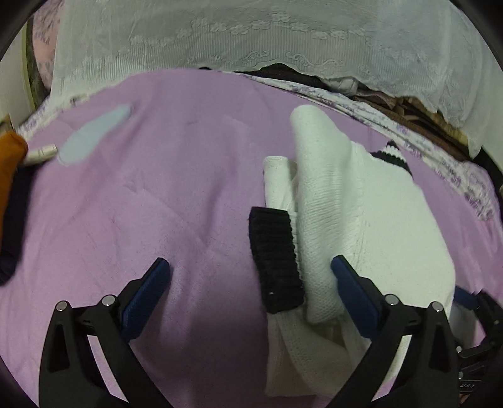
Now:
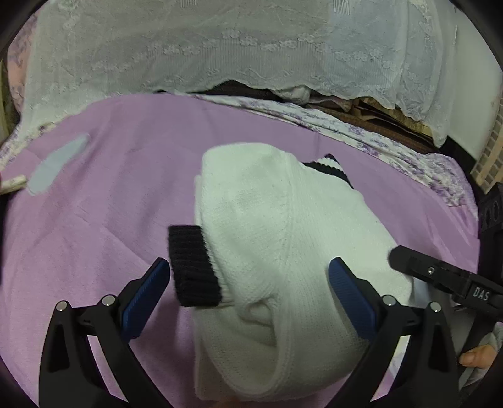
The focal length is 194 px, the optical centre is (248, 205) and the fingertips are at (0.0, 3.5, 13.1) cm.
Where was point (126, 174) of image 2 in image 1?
[183, 147]
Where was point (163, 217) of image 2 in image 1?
[232, 198]
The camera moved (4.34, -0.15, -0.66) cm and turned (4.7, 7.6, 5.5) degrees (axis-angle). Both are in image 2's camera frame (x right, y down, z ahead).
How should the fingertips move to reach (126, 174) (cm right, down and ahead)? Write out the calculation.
In image 1: (183, 147)
Lens distortion: too large to triangulate
Depth by eye ≈ 20.2 cm
Right of the camera ≈ -15.0 cm
Down from the camera ≈ -3.9 cm
Offset = (right, down, depth) - fingertips = (-15.0, -3.9, 20.2) - (0.0, 3.5, 13.1) = (-15.0, -7.4, 7.1) cm
Between the fingers? no
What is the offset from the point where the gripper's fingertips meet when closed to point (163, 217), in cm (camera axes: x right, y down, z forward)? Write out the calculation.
In image 1: (232, 198)
Lens distortion: too large to triangulate
Depth by eye ≈ 17.0 cm
Right of the camera ≈ -8.0 cm
Down from the camera ≈ 1.1 cm
Offset = (right, down, depth) - fingertips = (-8.0, 1.1, 17.0) - (0.0, 3.5, 13.1) = (-8.0, -2.4, 3.9) cm
Between the fingers? no
